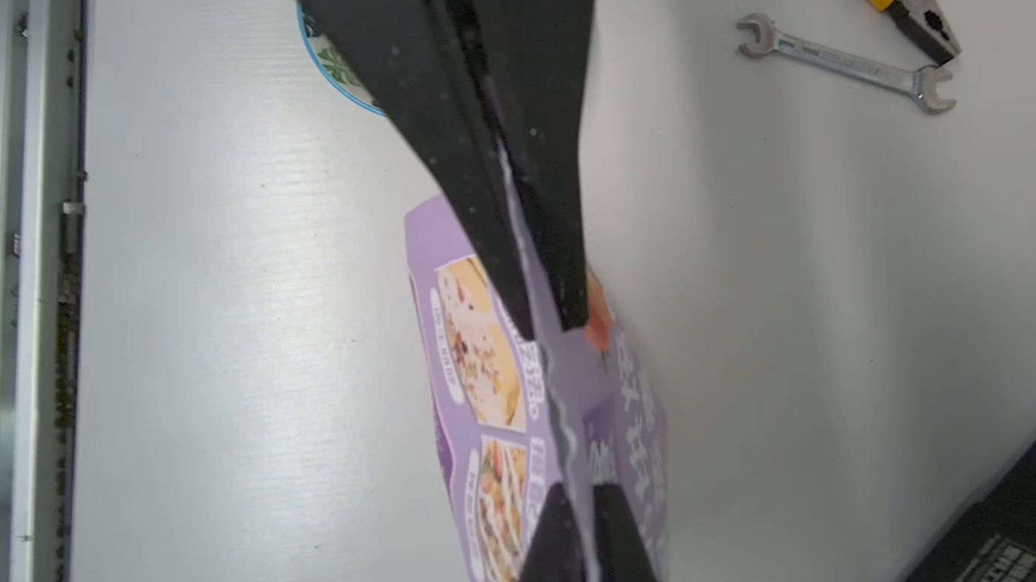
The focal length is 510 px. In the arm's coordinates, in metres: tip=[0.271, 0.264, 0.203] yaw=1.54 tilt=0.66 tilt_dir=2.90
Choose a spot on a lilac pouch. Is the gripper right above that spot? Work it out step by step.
Lilac pouch: at (517, 397)
Going straight down, the gripper lands at: (529, 381)
Gap right in the image ≈ -0.012 m
Gap up in the image ≈ 0.015 m (measured parallel to the ground, though from here the point appears below the landing spot)
Image right, in the arm's axes = (cos(yaw), sin(yaw)) = (cos(1.54), sin(1.54)) = (0.031, 1.000)
Image up, in the arm's axes = (-sin(yaw), cos(yaw)) = (-1.000, 0.031)
Move = gap right × image right + gap up × image up = -0.012 × (0.031, 1.000) + 0.015 × (-1.000, 0.031) = (-0.015, -0.012) m
Target = tip + move = (0.271, 0.264) + (-0.015, -0.012) = (0.256, 0.252) m
Length of the move = √((-0.015)² + (-0.012)²) = 0.019 m
Lined up (within 0.02 m)? 0.019 < 0.02, so yes
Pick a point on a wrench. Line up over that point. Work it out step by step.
Wrench: at (914, 83)
Going straight down, the gripper lands at: (529, 381)
Gap right in the image ≈ 0.246 m
Gap up in the image ≈ 0.176 m
Image right, in the arm's axes = (cos(yaw), sin(yaw)) = (cos(1.54), sin(1.54)) = (0.031, 1.000)
Image up, in the arm's axes = (-sin(yaw), cos(yaw)) = (-1.000, 0.031)
Move = gap right × image right + gap up × image up = 0.246 × (0.031, 1.000) + 0.176 × (-1.000, 0.031) = (-0.168, 0.251) m
Target = tip + move = (0.271, 0.264) + (-0.168, 0.251) = (0.103, 0.515) m
Length of the move = √((-0.168)² + 0.251²) = 0.302 m
Lined up already (within 0.02 m)? 0.302 ≥ 0.02, so no
